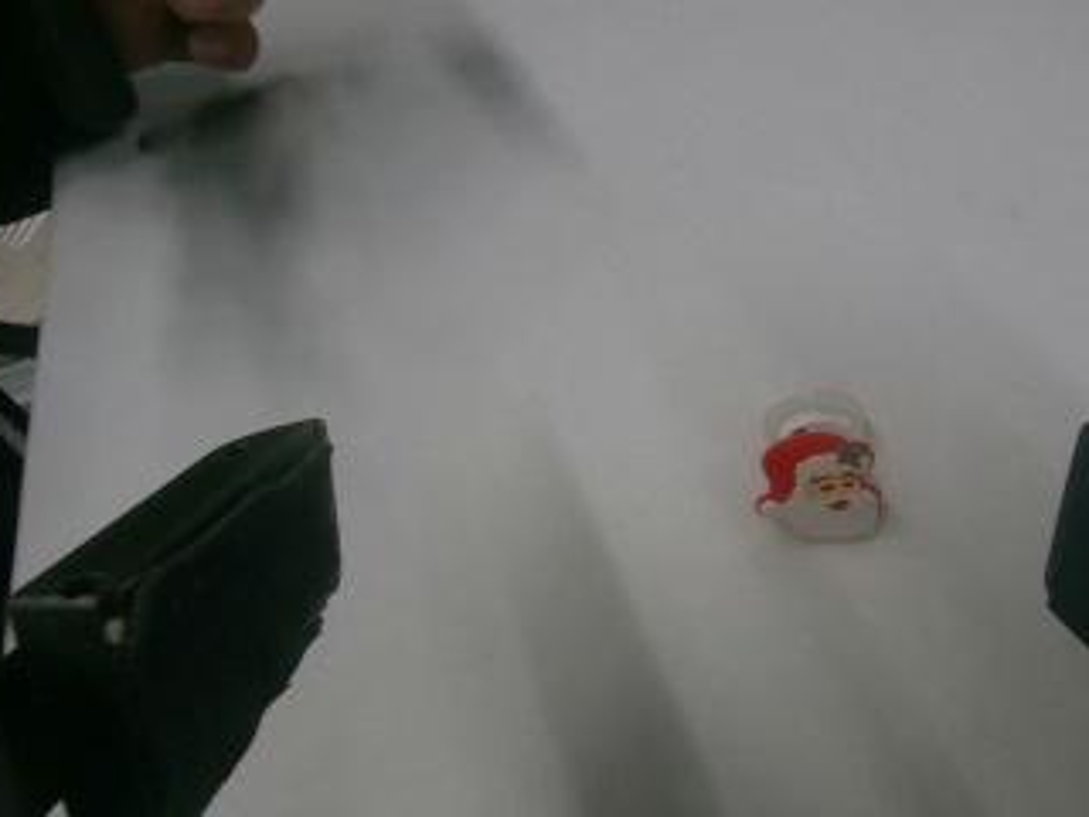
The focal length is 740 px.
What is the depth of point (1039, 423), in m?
0.15
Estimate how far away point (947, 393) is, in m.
0.16
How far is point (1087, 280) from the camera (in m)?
0.17
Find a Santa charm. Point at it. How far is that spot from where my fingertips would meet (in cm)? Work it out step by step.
Where the fingertips would meet: at (673, 451), depth ~ 11.2 cm
Santa charm: at (825, 495), depth ~ 13.4 cm
Forward = object depth - fingertip depth = 13.4 - 11.2 = 2.2 cm
Right of the fingertips ~ 2.9 cm
Down from the fingertips ~ 0.9 cm
Total distance = sqrt(forward**2 + right**2 + down**2) = sqrt(2.2**2 + 2.9**2 + 0.9**2) = 3.7 cm
